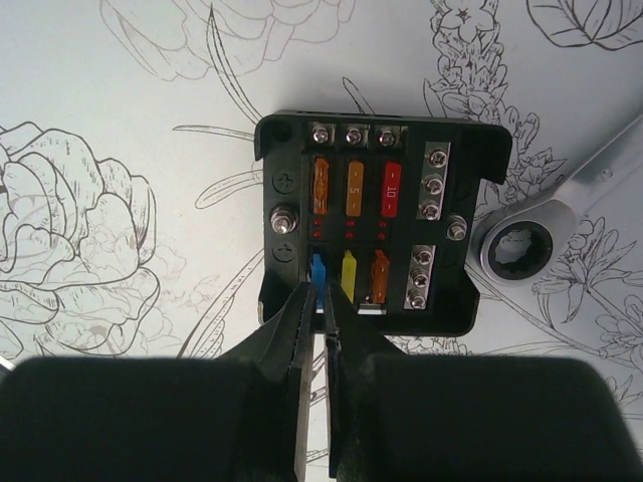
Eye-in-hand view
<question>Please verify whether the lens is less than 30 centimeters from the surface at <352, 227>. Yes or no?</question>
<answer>Yes</answer>
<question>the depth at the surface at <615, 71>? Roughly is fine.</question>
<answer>Approx. 16 centimeters</answer>
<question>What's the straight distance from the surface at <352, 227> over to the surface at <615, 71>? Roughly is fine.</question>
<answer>Approx. 12 centimeters</answer>
